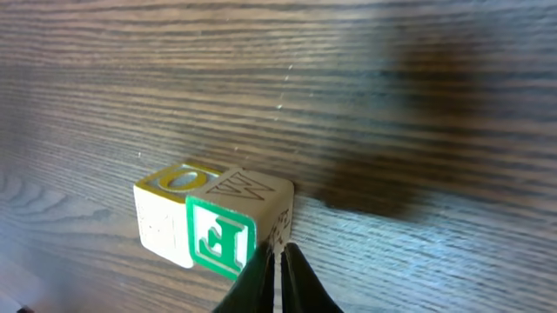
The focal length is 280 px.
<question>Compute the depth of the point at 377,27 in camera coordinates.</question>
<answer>83 mm</answer>
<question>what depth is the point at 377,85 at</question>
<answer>88 mm</answer>
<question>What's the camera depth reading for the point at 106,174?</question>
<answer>173 mm</answer>
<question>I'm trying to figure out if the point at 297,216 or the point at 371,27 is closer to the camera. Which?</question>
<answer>The point at 371,27</answer>
